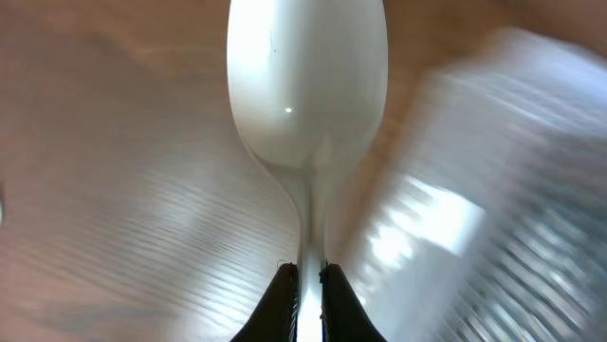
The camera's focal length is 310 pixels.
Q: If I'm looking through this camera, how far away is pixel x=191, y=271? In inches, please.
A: 9.8 in
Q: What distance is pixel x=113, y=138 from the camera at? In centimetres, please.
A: 21.7 cm
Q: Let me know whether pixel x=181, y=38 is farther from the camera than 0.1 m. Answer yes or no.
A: yes
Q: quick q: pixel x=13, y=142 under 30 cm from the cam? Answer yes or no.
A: yes
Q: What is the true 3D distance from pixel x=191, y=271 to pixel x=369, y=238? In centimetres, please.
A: 14.8 cm
